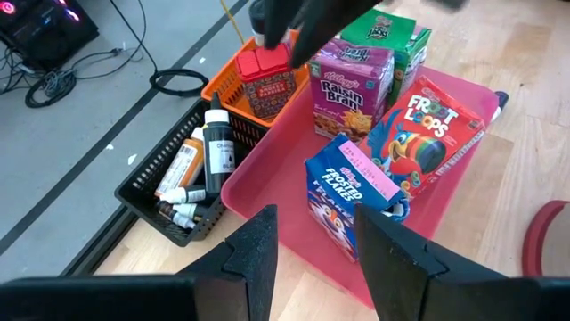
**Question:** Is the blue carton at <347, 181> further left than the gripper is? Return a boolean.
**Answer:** false

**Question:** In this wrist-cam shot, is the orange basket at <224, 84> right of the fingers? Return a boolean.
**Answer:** false

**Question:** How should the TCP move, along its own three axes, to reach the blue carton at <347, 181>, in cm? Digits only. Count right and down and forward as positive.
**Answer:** (3.4, 3.0, 10.0)

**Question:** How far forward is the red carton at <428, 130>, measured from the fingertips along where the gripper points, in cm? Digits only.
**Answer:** 16.3

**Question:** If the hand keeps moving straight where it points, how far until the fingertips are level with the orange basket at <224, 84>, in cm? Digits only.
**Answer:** 30.0

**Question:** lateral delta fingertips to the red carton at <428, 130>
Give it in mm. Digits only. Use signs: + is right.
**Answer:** 120

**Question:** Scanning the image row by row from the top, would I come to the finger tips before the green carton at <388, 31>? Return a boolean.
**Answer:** false

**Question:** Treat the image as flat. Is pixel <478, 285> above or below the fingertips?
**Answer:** below

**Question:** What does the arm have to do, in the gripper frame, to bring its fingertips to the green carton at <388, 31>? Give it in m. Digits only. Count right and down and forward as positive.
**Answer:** (0.087, -0.081, 0.208)

